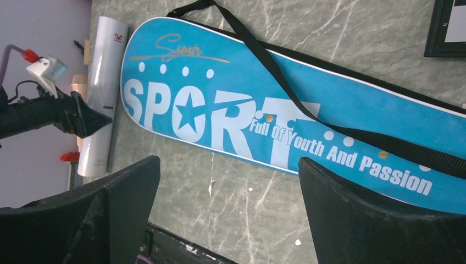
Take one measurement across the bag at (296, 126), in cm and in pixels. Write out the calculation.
True size ~ 16.1 cm
Endpoints: (283, 170), (317, 59)
Size in pixels = sqrt((317 - 283)**2 + (170 - 59)**2) = 116 px
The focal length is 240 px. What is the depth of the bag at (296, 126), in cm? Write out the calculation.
Distance from the camera = focal length * true size / size in pixels = 240 * 16.1 / 116 = 33.3 cm
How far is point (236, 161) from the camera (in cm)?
41.5
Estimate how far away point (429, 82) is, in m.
0.27
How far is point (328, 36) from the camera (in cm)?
33.1
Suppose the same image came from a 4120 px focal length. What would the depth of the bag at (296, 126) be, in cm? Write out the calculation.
Distance from the camera = focal length * true size / size in pixels = 4120 * 16.1 / 116 = 571.8 cm
